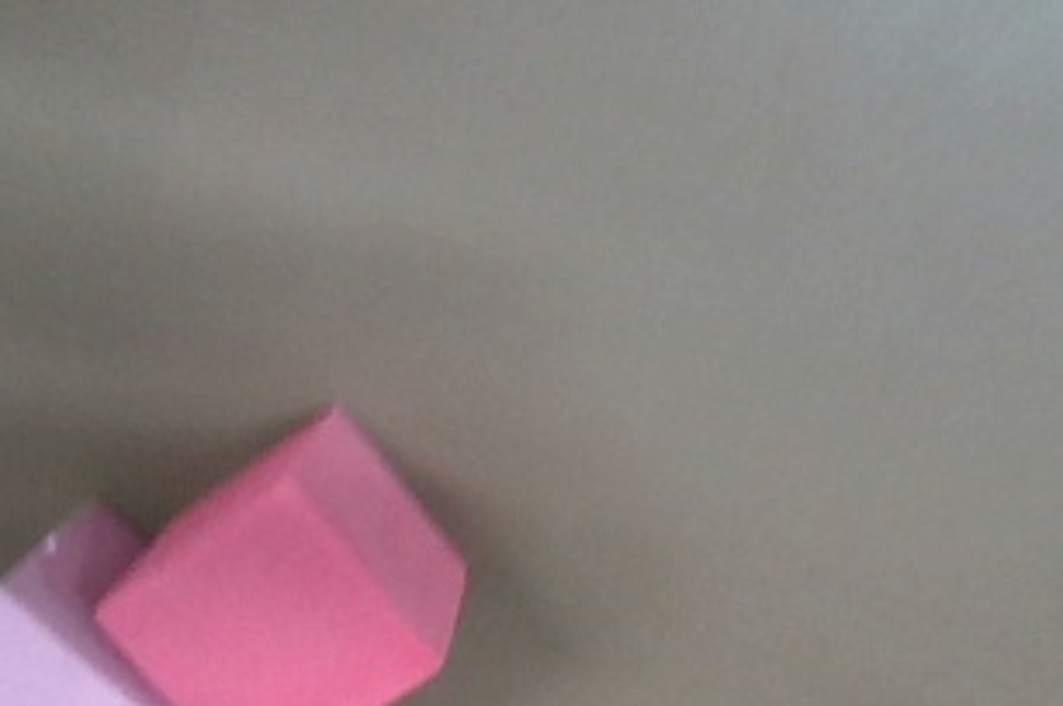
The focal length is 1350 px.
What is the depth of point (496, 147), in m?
0.347
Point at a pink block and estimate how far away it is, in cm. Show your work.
Pixel: (292, 607)
Edges: (169, 702), (418, 509)
Apparent size = sqrt((418 - 169)**2 + (702 - 509)**2) = 315 px
Real size ~ 7.8 cm
Depth = focal length * real size / apparent size = 1350 * 7.8 / 315 = 33.4 cm
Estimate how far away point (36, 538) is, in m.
0.374
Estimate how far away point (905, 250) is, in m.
0.350
